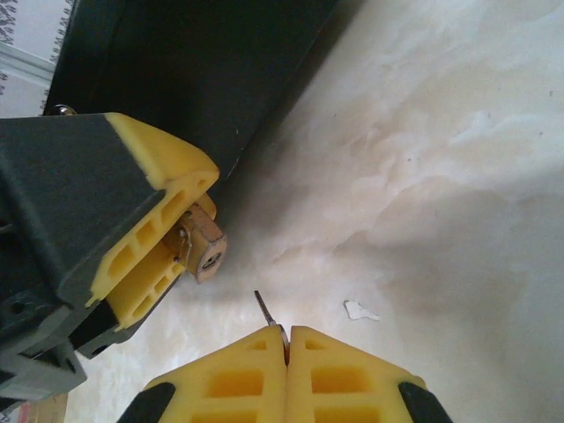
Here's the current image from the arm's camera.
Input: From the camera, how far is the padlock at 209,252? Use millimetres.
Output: Estimated at 121 mm.
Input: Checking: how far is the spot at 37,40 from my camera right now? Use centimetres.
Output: 66.7 cm, roughly.
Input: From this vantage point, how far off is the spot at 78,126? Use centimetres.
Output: About 10.5 cm from the camera.
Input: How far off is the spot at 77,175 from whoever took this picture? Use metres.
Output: 0.096 m, roughly.
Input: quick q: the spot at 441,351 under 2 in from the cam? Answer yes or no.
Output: no
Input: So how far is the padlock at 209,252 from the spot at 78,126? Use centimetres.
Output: I'd say 5.7 cm.
